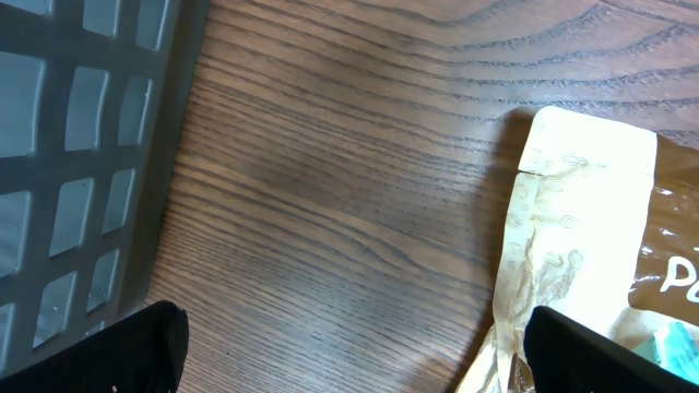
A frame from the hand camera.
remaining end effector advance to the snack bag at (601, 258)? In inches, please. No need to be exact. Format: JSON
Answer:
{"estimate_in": 1}
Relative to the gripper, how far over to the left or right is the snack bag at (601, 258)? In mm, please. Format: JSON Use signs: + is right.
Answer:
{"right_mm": 87}
